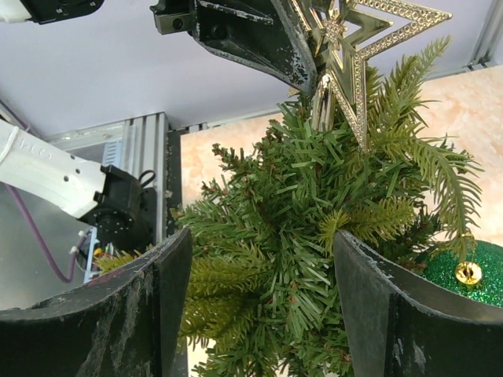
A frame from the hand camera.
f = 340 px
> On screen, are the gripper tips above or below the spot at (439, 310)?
above
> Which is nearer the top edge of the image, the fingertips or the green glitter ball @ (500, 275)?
the fingertips
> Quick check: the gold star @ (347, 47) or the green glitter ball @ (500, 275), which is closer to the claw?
the gold star
